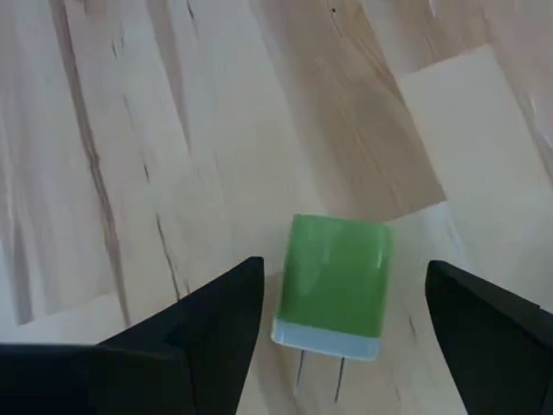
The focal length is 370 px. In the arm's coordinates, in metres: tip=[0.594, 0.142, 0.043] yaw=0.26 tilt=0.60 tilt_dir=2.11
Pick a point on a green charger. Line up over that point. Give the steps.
Green charger: at (333, 286)
Spot straight below the gripper: (347, 276)
Gap right in the image ≈ -0.003 m
Gap up in the image ≈ -0.003 m
Image right, in the arm's axes = (cos(yaw), sin(yaw)) = (cos(0.26), sin(0.26)) = (0.966, 0.257)
Image up, in the arm's axes = (-sin(yaw), cos(yaw)) = (-0.257, 0.966)
Move = gap right × image right + gap up × image up = -0.003 × (0.966, 0.257) + (-0.003) × (-0.257, 0.966) = (-0.002, -0.004) m
Target = tip + move = (0.594, 0.142) + (-0.002, -0.004) = (0.592, 0.138) m
Distance to move = √((-0.002)² + (-0.004)²) = 0.004 m
Already lined up (within 0.02 m)? 0.004 < 0.02, so yes
